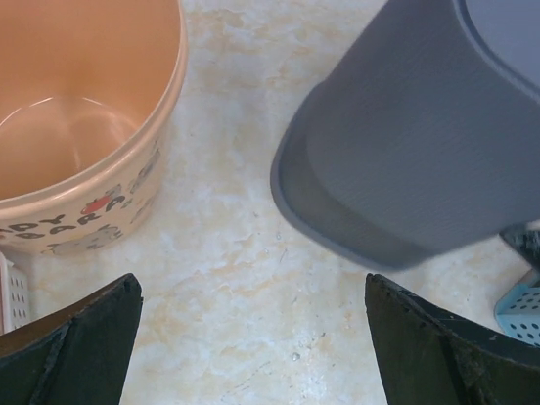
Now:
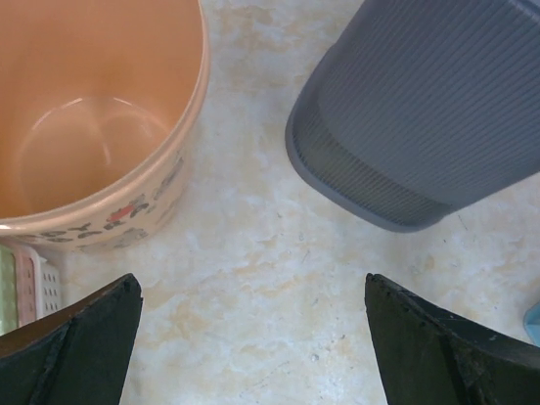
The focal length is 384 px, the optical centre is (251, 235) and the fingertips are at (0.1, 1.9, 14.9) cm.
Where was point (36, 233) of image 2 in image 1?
[4, 224]
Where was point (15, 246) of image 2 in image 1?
out of view
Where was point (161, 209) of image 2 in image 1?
[137, 206]
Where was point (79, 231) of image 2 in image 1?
[52, 224]
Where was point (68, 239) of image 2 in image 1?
[39, 234]
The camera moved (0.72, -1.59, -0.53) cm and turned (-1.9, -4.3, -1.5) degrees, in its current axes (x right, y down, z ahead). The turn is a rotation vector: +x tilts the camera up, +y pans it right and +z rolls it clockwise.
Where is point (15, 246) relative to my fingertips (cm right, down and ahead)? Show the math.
Same point in image 1: out of view, so can't triangulate
Depth by eye ≈ 31.6 cm
Right of the camera ≈ -19.7 cm
Down from the camera ≈ 0.9 cm
From the fingertips = (right, down, depth) − fingertips = (-19.7, 0.9, 31.6) − (0.1, 1.9, 14.9) = (-19.8, -1.0, 16.7) cm
Would the fingertips close on that exact spot? no
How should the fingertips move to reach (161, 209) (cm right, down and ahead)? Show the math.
Same point in image 1: (137, 206)
Lens distortion: small
With the camera's turn undone = (137, 206) rotated by (1.9, 4.3, 1.5) degrees = (168, 191)
Disparity in y = 191 − 209 = -18 px
Pixels from centre = 191 − 235 = -44 px
Depth = (focal length × move down − pixels from centre × move ahead) ÷ disparity = (384 × (-1.59) − (-44) × (-0.53)) ÷ (-18) = (-610.56 − 23.32) ÷ (-18) = -633.88 ÷ (-18) = 35.2 cm
Right of the camera = (x − centre x) × depth ÷ focal length = (161 − 251) × 35.2 ÷ 384 = -8.3 cm
Down from the camera = (y − centre y) × depth ÷ focal length = (209 − 235) × 35.2 ÷ 384 = -2.4 cm
From the fingertips = (right, down, depth) − fingertips = (-8.3, -2.4, 35.2) − (0.1, 1.9, 14.9) = (-8.4, -4.3, 20.3) cm
Would the fingertips close on that exact spot? no
